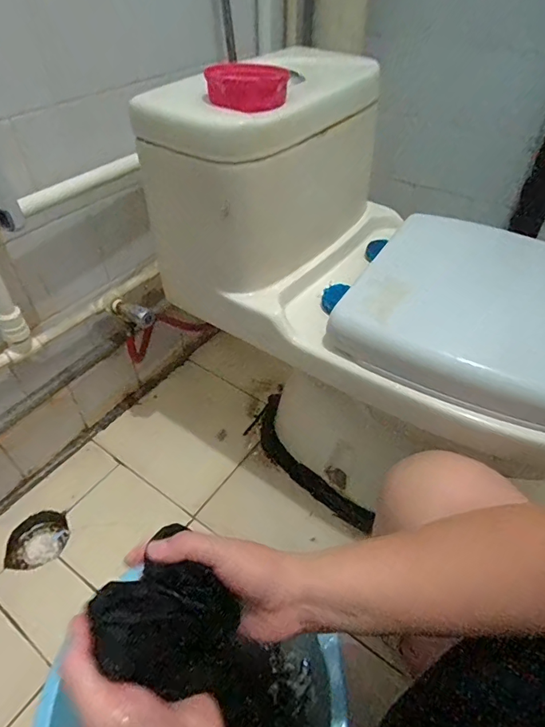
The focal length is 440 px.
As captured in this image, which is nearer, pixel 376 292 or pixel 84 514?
pixel 376 292

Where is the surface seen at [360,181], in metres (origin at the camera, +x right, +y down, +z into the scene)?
(0.158, -0.327, 0.796)

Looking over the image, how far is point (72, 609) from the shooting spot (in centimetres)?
72.9

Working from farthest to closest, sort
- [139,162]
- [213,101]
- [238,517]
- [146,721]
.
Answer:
[238,517], [139,162], [213,101], [146,721]

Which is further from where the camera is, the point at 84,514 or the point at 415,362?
the point at 84,514

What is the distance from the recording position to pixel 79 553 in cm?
79.8

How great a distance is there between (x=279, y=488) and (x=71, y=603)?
0.40 meters

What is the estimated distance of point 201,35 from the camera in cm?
80.5

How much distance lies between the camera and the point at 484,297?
778 millimetres

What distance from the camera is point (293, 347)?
0.59m

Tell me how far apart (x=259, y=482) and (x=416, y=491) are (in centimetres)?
52.1

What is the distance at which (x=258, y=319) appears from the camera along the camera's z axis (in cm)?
59.6

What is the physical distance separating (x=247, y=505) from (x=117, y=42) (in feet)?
2.74

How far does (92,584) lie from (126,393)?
40.0 centimetres

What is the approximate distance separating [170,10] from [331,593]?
89.8cm

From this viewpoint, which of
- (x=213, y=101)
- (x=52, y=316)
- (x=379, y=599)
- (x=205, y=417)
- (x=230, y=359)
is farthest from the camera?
(x=230, y=359)

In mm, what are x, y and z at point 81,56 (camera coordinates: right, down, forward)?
(-299, -478, 693)

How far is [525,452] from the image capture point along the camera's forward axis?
0.49m

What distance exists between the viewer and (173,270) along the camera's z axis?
2.124ft

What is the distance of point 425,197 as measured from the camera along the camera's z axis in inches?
32.71

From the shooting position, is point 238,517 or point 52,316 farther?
point 238,517

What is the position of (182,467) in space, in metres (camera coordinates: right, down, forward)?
(-0.186, 0.217, 0.922)

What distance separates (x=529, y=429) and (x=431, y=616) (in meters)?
0.25
